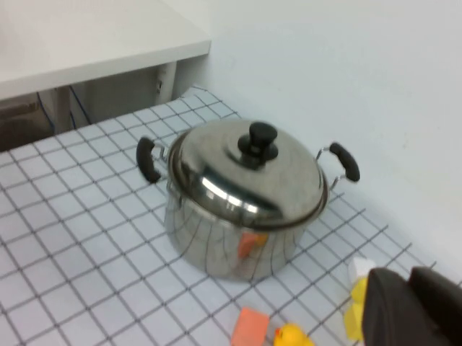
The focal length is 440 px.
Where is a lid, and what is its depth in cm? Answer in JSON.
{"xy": [244, 169], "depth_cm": 55.7}
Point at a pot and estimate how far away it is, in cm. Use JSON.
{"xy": [247, 187], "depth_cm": 53.8}
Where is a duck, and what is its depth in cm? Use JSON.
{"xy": [287, 335], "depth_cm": 54.5}
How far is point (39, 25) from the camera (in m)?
0.89
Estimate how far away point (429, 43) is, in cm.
64.9
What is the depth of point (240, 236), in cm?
54.7
